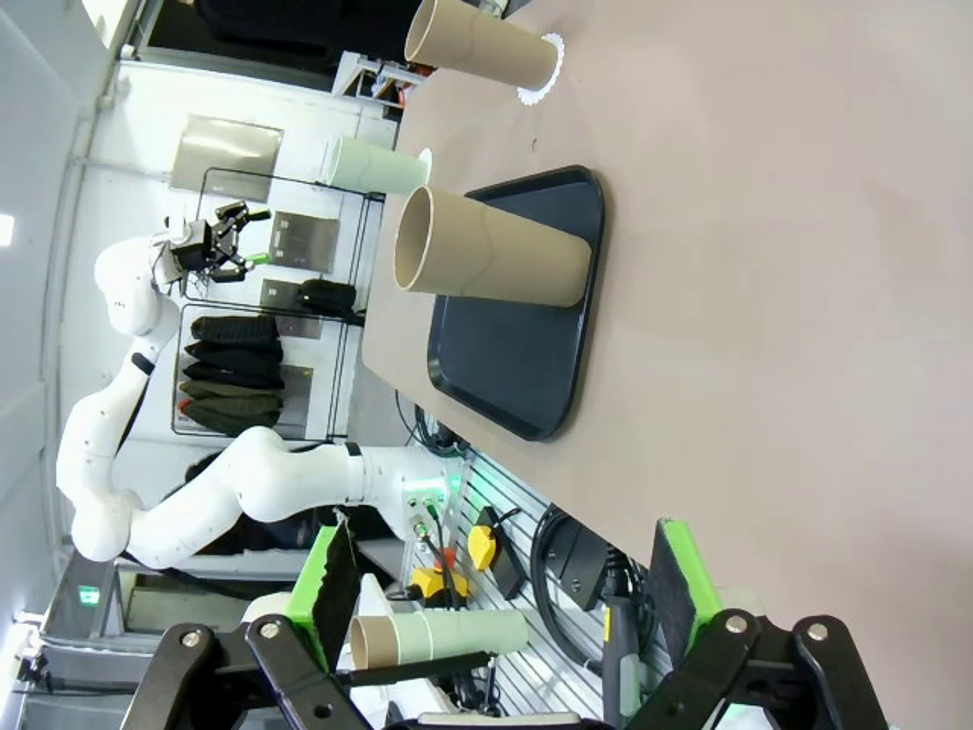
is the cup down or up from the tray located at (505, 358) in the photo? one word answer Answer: up
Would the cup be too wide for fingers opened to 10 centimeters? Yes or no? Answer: no
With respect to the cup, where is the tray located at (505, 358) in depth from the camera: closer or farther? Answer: farther
